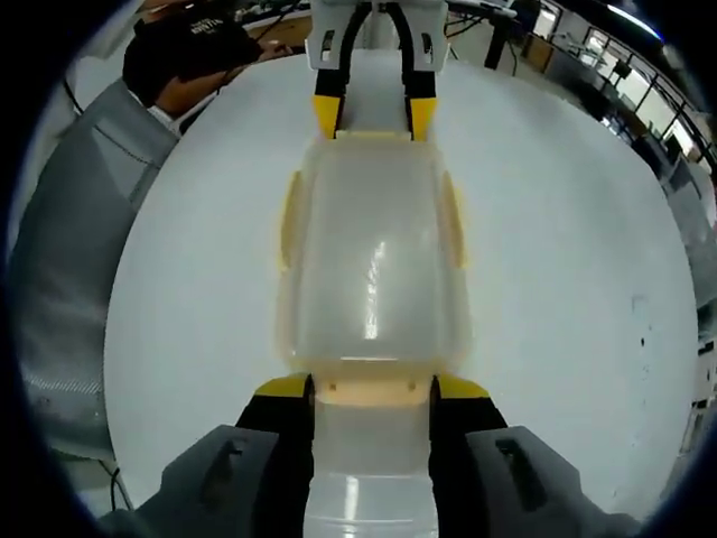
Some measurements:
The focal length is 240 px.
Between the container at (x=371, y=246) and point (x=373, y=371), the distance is 7.0 centimetres.
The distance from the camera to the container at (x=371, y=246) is 13.6 centimetres.
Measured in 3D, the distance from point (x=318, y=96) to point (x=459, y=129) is 14.2 centimetres.
